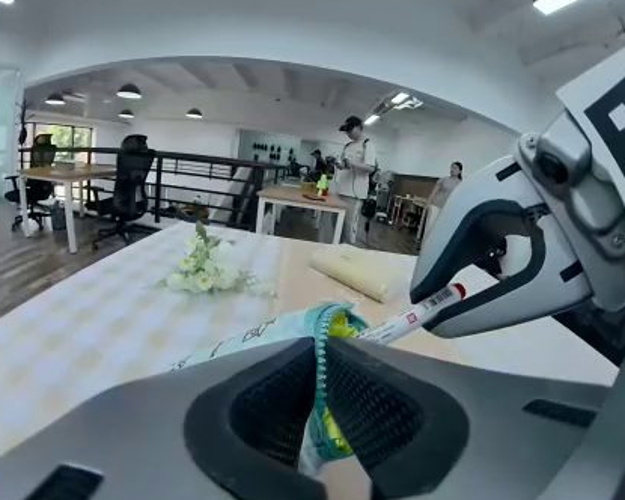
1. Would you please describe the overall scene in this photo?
Robot grippers are working over a table covered with a pale checked cloth in a bright, open indoor space. Behind it there are desks, black office chairs, a dark railing and a few people. Lamps hang from the ceiling on the left.
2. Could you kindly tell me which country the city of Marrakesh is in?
Marrakesh is in Morocco.
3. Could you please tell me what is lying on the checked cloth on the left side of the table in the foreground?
A bunch of white flowers
4. distance from the surface at (446, 56) to the pen at (414, 318)? Answer in m.
approximately 3.70 metres
5. Relative to the camera, is the surface at (306, 116) farther off than the surface at (368, 353)? Yes or no?
yes
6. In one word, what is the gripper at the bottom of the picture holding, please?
Pouch
7. Give the 3D distance separating the surface at (384, 366) and the surface at (514, 264). Answer in m.
approximately 4.09 metres
8. how far behind the surface at (384, 366), depth-wise, is the pen at (414, 318)? Answer in m.
approximately 0.07 metres
